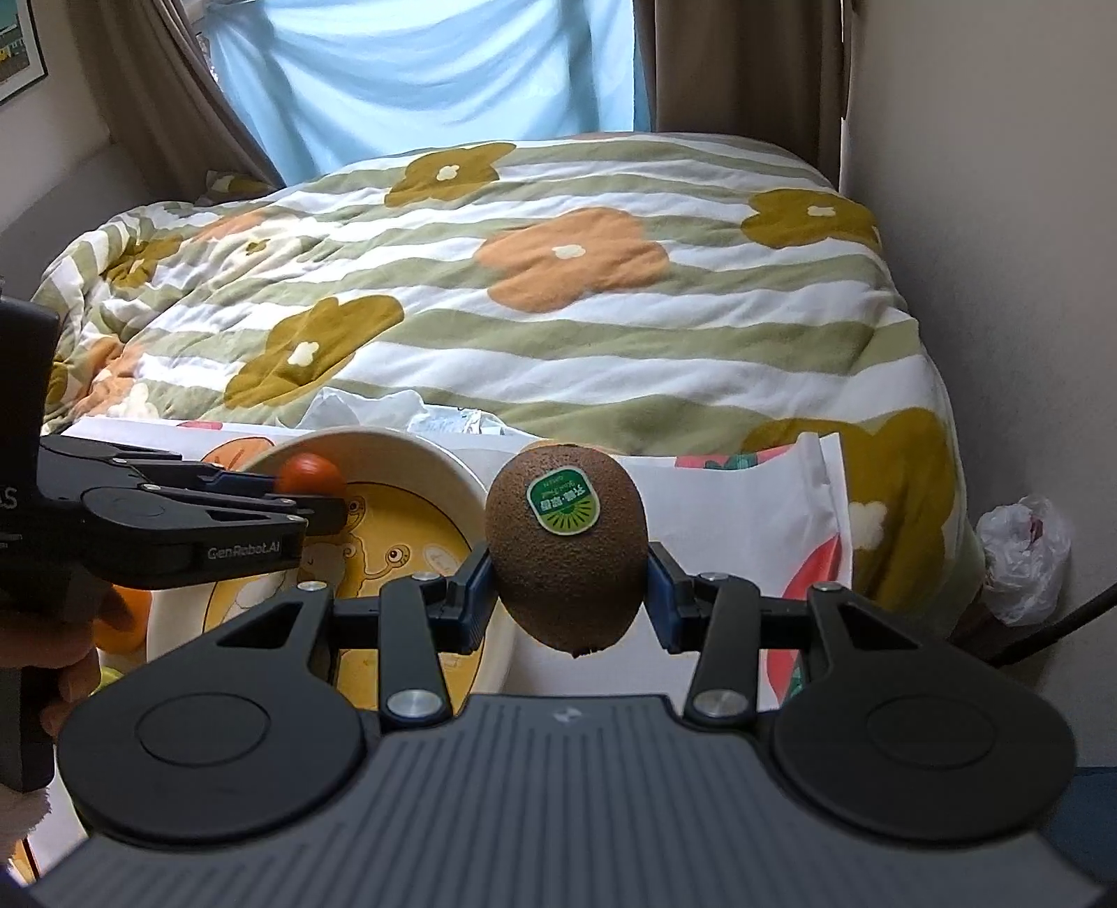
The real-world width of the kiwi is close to 3.9 cm.
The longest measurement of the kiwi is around 5.5 cm.
